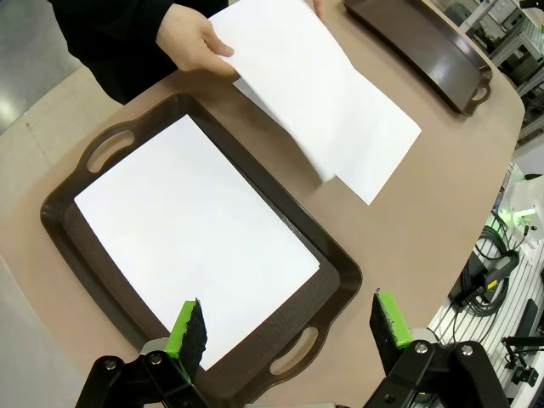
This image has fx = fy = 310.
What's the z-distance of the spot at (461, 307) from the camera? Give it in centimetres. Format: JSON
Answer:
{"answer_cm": 62.1}
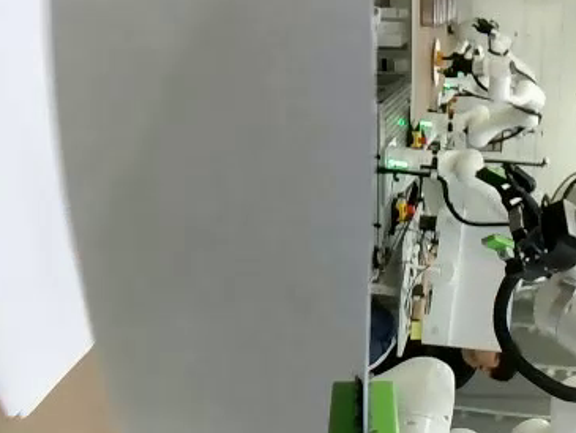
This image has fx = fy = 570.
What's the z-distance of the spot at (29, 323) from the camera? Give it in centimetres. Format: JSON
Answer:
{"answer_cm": 35.6}
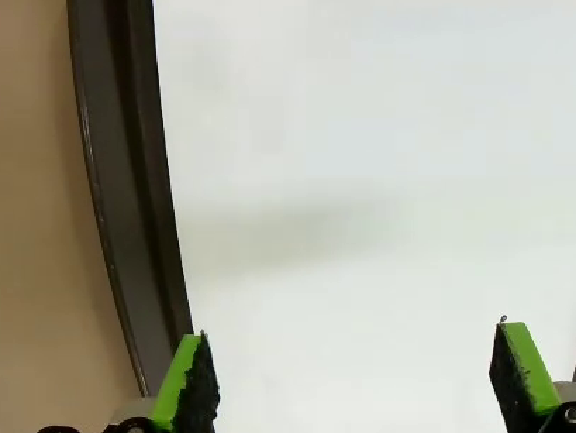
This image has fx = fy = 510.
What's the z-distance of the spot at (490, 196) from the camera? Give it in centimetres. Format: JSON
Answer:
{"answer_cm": 24.0}
